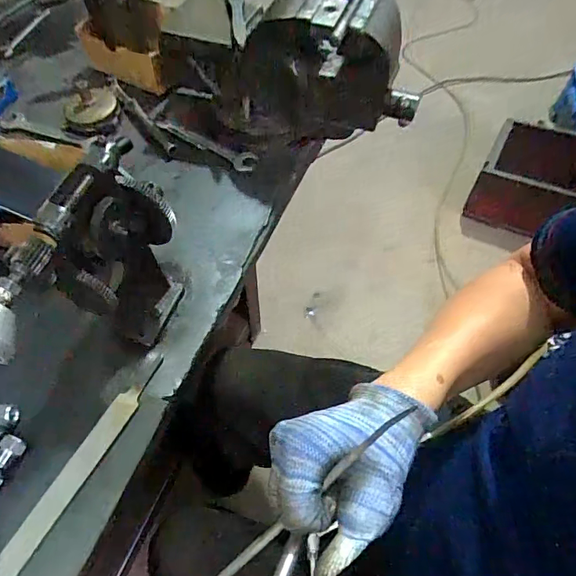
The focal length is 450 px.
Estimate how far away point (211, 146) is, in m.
0.603
